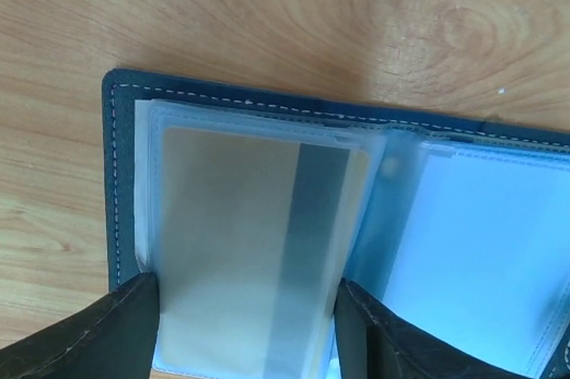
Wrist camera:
Query: how far is the card holder located at (280, 193) away from the gripper tips
A: 4 centimetres
B: 2 centimetres
Result: A
